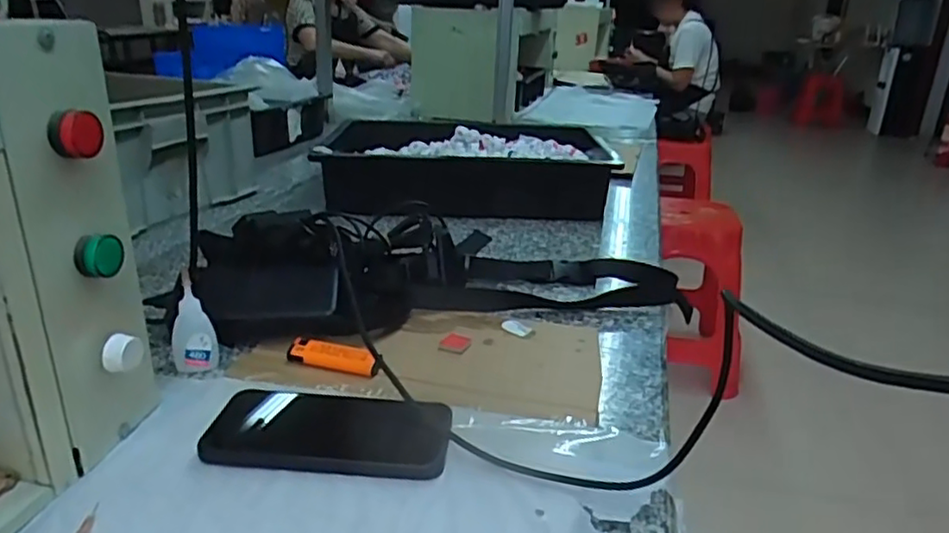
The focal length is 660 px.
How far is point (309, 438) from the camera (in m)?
0.459
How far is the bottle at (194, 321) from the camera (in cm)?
55.5
